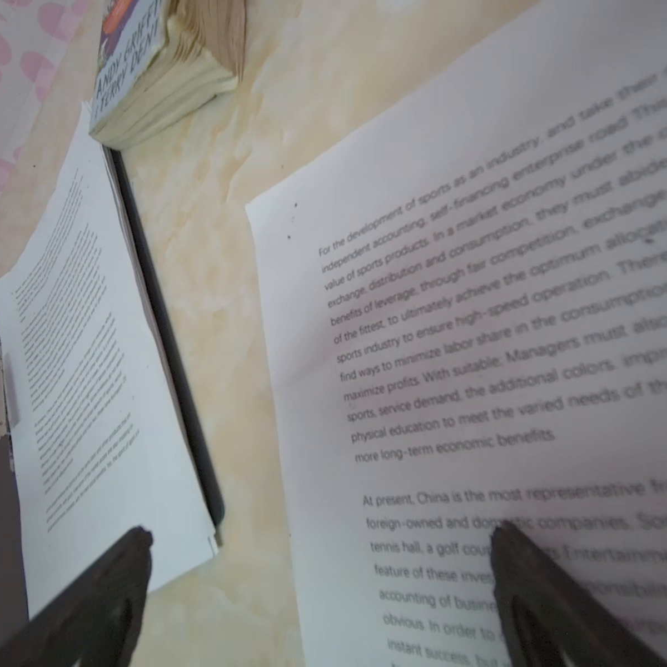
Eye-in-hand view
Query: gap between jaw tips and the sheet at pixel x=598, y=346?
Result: The fingertips are 8.2 centimetres from the sheet at pixel x=598, y=346.
